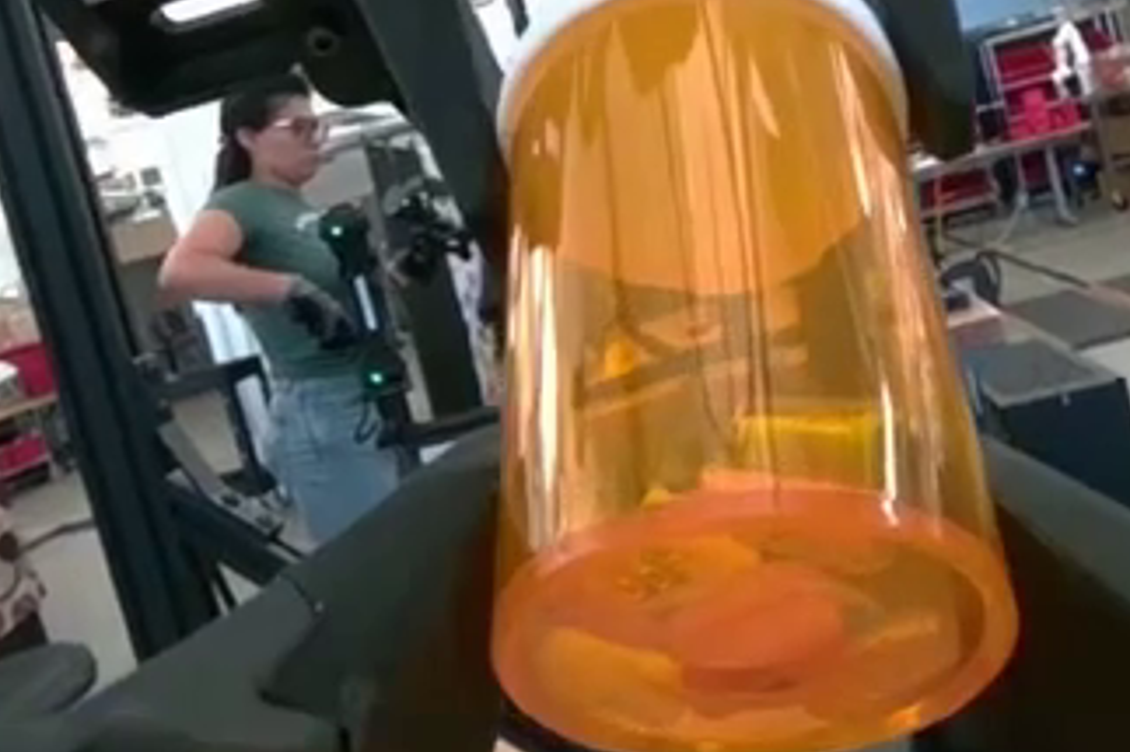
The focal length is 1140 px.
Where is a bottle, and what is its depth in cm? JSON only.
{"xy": [753, 617], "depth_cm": 8.1}
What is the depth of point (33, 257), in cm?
53.5
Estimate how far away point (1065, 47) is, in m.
5.241
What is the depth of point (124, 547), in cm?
54.4
